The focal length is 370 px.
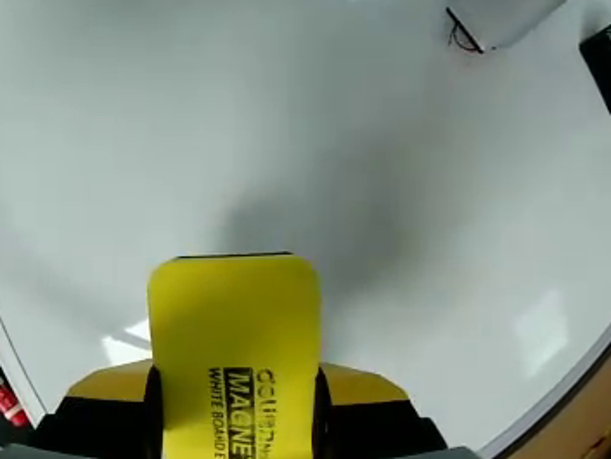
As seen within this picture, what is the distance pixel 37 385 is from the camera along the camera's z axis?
15.9cm

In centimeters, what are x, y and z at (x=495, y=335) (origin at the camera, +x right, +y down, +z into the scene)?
(12.2, 6.6, 20.1)

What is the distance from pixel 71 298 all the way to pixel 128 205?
0.202 ft

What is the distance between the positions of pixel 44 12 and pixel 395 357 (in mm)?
307

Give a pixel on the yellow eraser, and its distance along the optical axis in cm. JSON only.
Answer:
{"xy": [234, 390], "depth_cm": 8.9}

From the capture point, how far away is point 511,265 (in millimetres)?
204

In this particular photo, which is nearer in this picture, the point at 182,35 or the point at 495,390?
the point at 182,35

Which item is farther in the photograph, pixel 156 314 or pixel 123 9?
pixel 123 9

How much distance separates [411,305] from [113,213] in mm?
166

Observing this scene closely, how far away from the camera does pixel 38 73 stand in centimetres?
16.3

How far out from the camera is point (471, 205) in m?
0.200

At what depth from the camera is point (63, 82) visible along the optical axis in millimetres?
165

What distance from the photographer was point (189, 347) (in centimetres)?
8.8

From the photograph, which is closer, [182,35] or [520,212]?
[182,35]

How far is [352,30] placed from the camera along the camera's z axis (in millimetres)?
192

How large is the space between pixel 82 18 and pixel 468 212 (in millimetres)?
263

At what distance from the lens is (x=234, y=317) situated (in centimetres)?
9.1

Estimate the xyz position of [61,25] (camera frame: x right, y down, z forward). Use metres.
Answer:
(-0.149, -0.130, 0.165)
